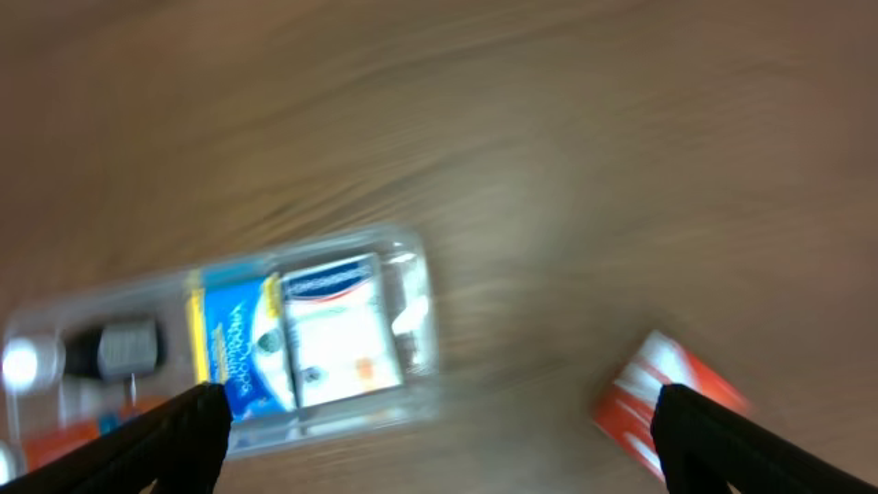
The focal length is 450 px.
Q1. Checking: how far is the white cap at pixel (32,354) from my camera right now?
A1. 12.2 inches

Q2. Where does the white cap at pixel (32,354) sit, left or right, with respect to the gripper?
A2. left

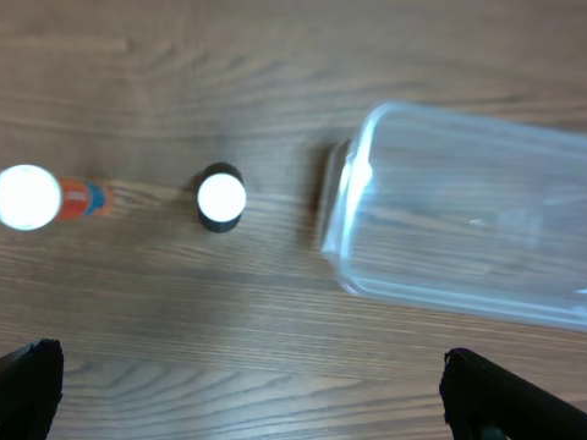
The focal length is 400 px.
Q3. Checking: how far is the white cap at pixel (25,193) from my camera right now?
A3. 8.3 inches

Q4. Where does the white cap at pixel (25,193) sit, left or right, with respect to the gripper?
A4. left

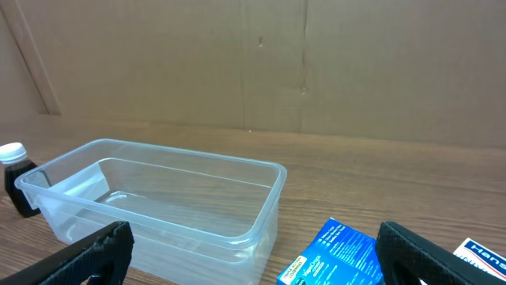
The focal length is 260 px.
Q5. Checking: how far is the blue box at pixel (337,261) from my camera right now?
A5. 10.3 inches

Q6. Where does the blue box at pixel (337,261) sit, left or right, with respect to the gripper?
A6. right

